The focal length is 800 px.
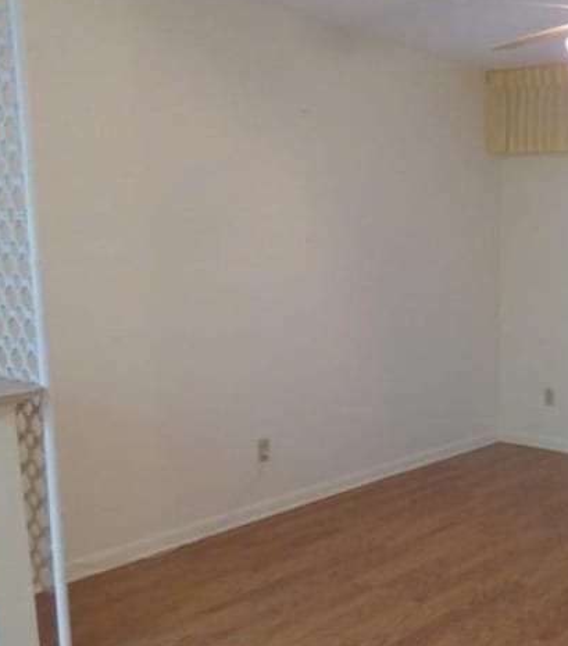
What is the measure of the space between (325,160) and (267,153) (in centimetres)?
42

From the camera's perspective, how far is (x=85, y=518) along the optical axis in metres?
3.25

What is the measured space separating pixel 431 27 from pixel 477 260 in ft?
5.30

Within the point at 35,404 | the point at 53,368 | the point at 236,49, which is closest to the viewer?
the point at 35,404

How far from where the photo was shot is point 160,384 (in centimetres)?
349

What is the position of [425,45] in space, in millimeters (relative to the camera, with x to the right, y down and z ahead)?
(778, -1522, 4529)

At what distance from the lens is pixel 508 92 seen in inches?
203

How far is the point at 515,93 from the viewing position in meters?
5.12

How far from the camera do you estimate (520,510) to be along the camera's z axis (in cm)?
400

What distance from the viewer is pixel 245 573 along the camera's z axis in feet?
10.7

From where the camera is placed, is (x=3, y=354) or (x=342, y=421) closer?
(x=3, y=354)

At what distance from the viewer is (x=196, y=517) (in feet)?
12.0

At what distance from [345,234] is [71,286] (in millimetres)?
1667

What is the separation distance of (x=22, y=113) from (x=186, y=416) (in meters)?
1.63

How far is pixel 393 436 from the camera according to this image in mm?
4714

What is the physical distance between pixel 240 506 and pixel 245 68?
6.75 ft

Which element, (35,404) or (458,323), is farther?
(458,323)

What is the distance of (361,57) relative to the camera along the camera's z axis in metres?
4.32

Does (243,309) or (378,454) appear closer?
(243,309)

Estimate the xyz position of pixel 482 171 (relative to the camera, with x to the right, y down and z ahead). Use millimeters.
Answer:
(1272, -965, 5228)

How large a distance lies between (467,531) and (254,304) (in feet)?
4.81

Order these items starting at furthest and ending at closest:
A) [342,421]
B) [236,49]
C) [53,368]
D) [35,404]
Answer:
[342,421], [236,49], [53,368], [35,404]

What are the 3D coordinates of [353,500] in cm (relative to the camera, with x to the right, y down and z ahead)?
(37, 95, 421)
